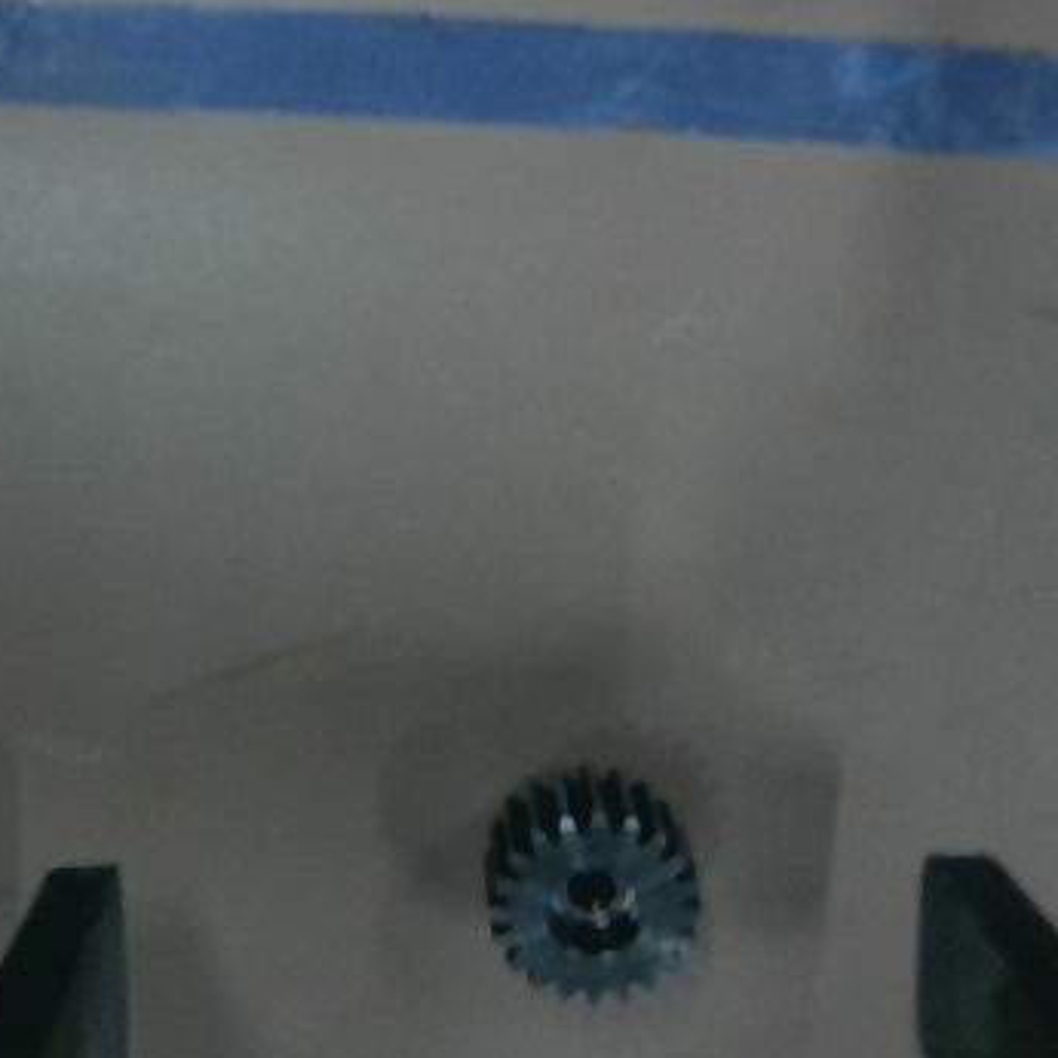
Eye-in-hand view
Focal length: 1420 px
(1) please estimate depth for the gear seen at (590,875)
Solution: About 148 mm.
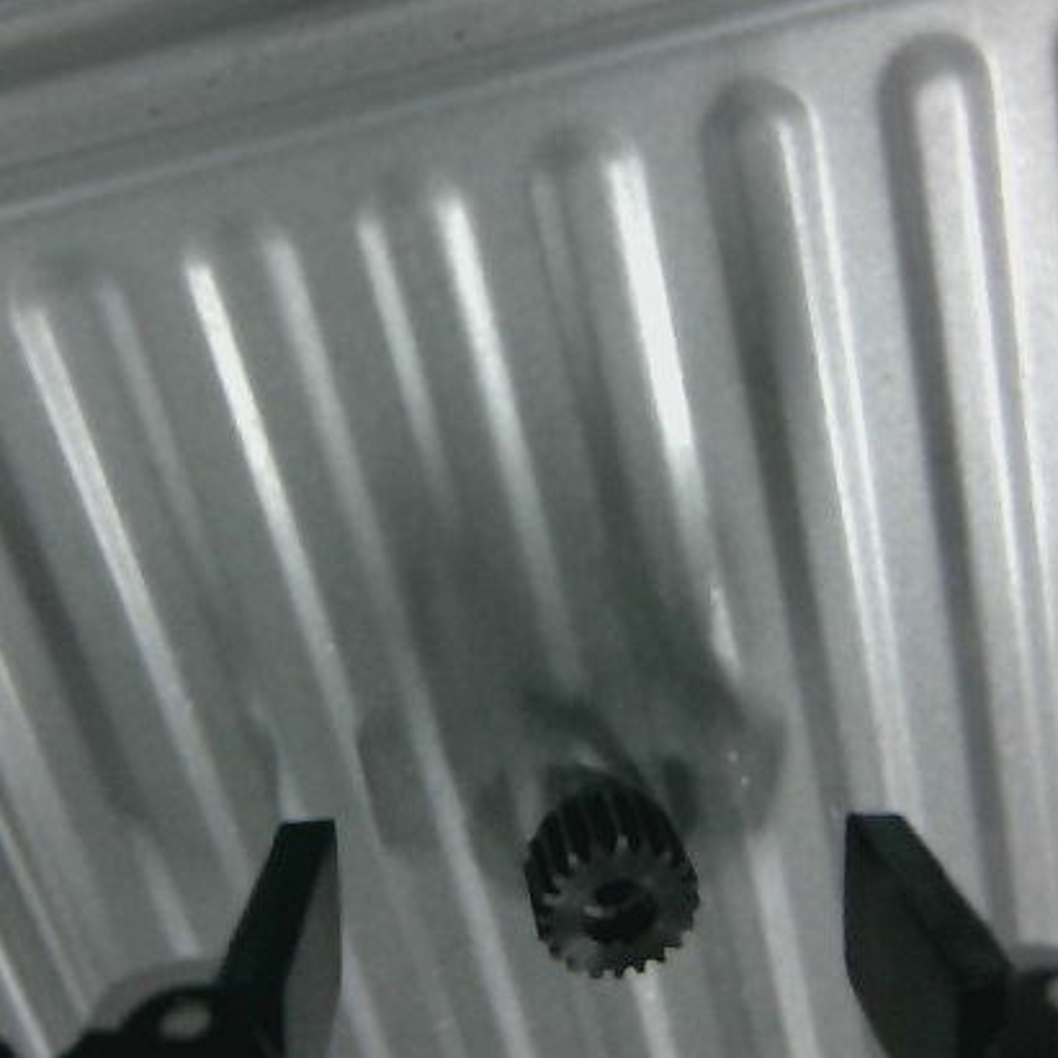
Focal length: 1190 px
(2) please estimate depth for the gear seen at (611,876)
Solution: About 152 mm.
